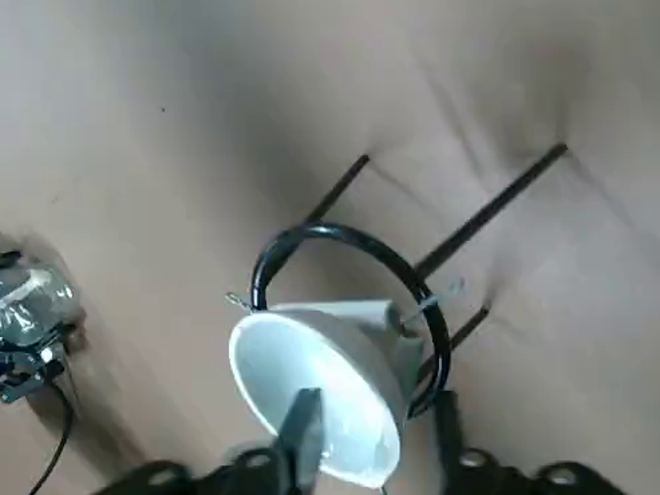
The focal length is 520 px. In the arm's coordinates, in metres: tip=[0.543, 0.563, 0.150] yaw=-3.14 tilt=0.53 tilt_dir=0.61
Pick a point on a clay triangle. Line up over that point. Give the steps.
Clay triangle: at (427, 304)
Spot straight below the gripper: (395, 391)
Offset right in the image ≈ 0.005 m
Offset up in the image ≈ 0.025 m
Image right, in the arm's axes = (cos(yaw), sin(yaw)) = (cos(-3.14), sin(-3.14)) = (-1.000, -0.002)
Image up, in the arm's axes = (-sin(yaw), cos(yaw)) = (0.002, -1.000)
Move = offset right * image right + offset up * image up = 0.005 * (-1.000, -0.002) + 0.025 * (0.002, -1.000) = (-0.005, -0.025) m
Target = tip + move = (0.543, 0.563) + (-0.005, -0.025) = (0.538, 0.538) m
Distance to move = sqrt((-0.005)^2 + (-0.025)^2) = 0.025 m
Lined up before the move (within 0.02 m)? 0.025 >= 0.02, so no
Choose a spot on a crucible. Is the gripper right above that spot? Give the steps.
Crucible: at (355, 407)
Spot straight below the gripper: (395, 391)
Offset right in the image ≈ -0.011 m
Offset up in the image ≈ -0.005 m
Image right, in the arm's axes = (cos(yaw), sin(yaw)) = (cos(-3.14), sin(-3.14)) = (-1.000, -0.002)
Image up, in the arm's axes = (-sin(yaw), cos(yaw)) = (0.002, -1.000)
Move = offset right * image right + offset up * image up = -0.011 * (-1.000, -0.002) + (-0.005) * (0.002, -1.000) = (0.011, 0.005) m
Target = tip + move = (0.543, 0.563) + (0.011, 0.005) = (0.554, 0.568) m
Distance to move = sqrt(0.011^2 + 0.005^2) = 0.012 m
Lined up (within 0.02 m)? 0.012 < 0.02, so yes
